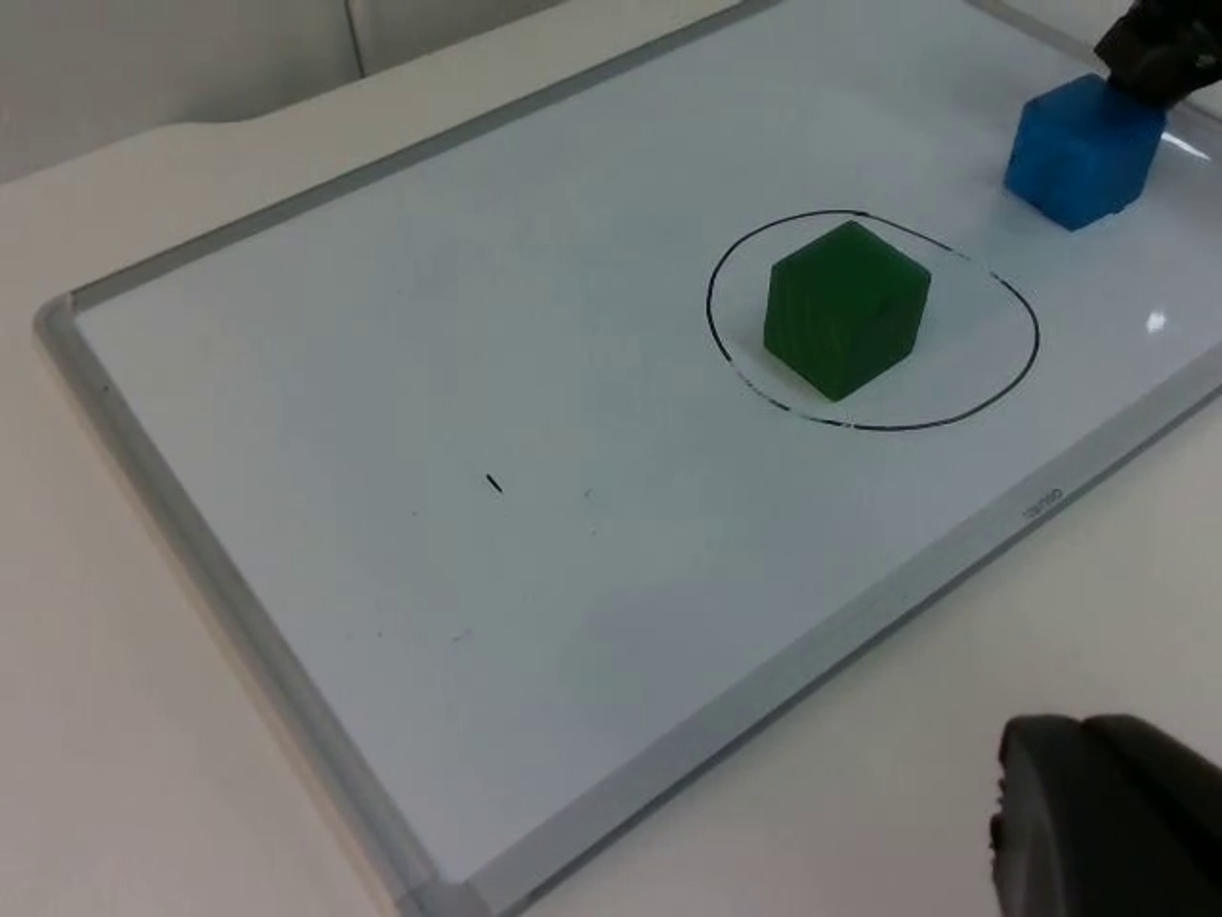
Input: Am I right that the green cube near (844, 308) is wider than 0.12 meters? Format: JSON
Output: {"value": false}
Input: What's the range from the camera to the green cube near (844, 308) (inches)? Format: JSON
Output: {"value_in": 20}
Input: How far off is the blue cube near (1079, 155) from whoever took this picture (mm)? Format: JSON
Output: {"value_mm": 575}
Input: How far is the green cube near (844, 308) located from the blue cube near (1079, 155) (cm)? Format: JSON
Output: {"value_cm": 17}
